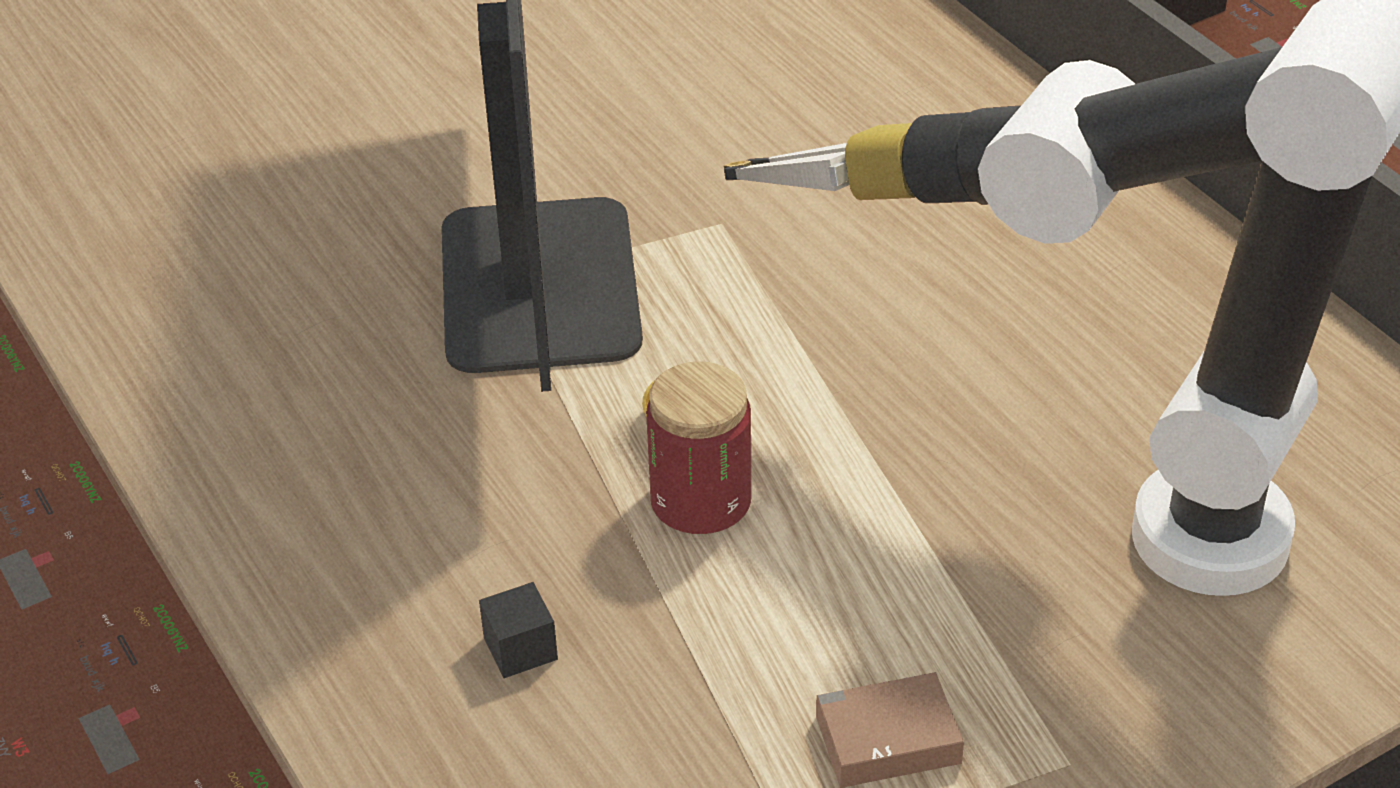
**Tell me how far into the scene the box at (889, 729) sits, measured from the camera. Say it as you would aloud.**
one hundred fifty-seven centimetres

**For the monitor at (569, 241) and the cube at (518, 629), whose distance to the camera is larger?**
the monitor

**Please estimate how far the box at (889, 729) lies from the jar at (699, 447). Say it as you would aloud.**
twenty-six centimetres

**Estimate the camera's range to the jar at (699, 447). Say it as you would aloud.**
one hundred sixty-seven centimetres

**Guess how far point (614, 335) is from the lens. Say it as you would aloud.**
one hundred ninety-one centimetres

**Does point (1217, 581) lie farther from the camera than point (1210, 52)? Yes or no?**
no

